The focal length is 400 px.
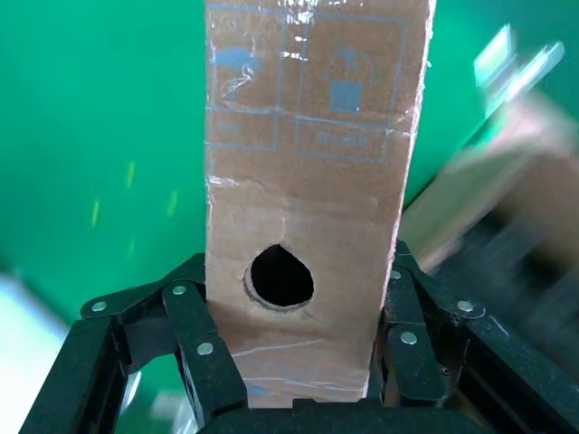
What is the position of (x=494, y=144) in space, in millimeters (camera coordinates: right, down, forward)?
(235, -84, 451)

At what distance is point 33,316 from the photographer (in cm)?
50.5

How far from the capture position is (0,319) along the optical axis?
50.9cm

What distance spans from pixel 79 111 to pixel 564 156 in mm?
575

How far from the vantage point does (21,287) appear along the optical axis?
50.4cm

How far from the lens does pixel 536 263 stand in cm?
44.6

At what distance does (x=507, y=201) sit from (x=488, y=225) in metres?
0.035

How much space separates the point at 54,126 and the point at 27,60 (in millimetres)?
88

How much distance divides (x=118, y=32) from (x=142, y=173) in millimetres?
173

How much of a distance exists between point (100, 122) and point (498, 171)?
0.472 meters

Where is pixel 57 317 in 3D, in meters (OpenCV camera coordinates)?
(-0.298, 0.130, 0.501)

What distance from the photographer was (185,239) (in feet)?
1.591

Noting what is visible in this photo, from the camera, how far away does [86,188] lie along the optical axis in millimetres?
491

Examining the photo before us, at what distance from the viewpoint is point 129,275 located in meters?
0.490

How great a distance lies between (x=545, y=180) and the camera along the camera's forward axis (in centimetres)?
44.2

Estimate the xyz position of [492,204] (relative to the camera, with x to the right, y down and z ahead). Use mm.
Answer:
(229, -14, 443)

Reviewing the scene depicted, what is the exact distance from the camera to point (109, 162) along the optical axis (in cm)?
48.7

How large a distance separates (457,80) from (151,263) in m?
0.424
